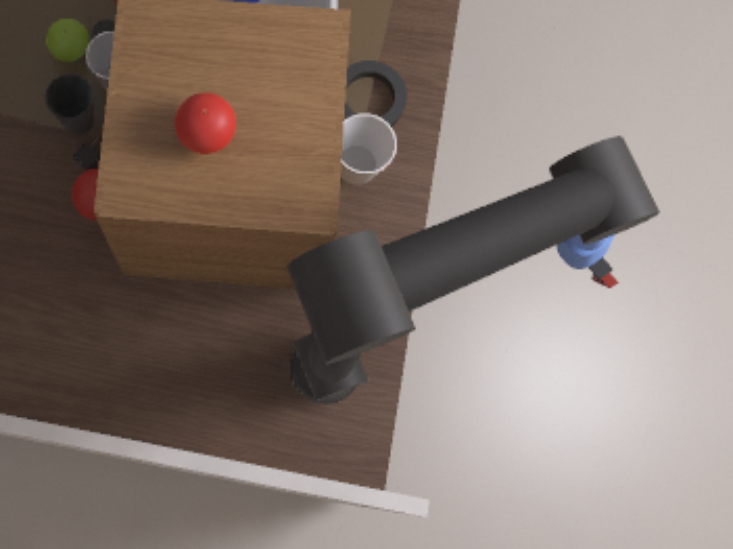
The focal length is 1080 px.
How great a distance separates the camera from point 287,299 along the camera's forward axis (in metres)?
1.613

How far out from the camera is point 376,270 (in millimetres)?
864

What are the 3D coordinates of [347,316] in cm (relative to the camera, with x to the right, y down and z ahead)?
(-1.5, 3.3, 85.0)

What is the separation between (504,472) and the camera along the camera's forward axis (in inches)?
88.33

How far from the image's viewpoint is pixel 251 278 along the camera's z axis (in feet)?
5.110

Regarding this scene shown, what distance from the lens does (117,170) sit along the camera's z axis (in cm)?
124.6

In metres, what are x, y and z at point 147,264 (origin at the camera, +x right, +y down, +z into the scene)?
(-0.308, -0.014, 1.496)

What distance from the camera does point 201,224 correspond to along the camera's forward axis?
1247mm

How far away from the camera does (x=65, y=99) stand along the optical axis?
158.6cm

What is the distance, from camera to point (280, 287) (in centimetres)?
160.9

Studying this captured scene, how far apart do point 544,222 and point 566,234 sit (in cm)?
4.5

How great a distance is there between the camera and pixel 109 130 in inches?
49.36

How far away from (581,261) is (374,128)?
1.398 ft

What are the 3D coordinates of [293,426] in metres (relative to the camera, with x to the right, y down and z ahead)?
(-0.107, 0.222, 1.578)
